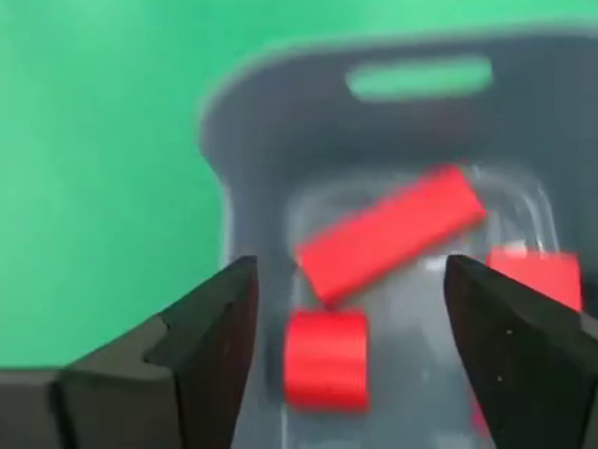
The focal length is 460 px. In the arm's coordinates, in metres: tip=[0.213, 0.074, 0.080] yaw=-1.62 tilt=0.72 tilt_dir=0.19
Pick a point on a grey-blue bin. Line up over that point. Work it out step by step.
Grey-blue bin: at (248, 123)
Where the gripper would land: (373, 306)
Offset right in the image: about -0.036 m
Offset up in the image: about 0.055 m
Image right, in the arm's axes = (cos(yaw), sin(yaw)) = (cos(-1.62), sin(-1.62)) = (-0.049, -0.999)
Image up, in the arm's axes = (-sin(yaw), cos(yaw)) = (0.999, -0.049)
Move = offset right * image right + offset up * image up = -0.036 * (-0.049, -0.999) + 0.055 * (0.999, -0.049) = (0.057, 0.033) m
Goal = tip + move = (0.213, 0.074) + (0.057, 0.033) = (0.270, 0.107) m
Distance to move = sqrt(0.057^2 + 0.033^2) = 0.066 m
Lined up before moving (within 0.02 m)? 0.066 >= 0.02, so no
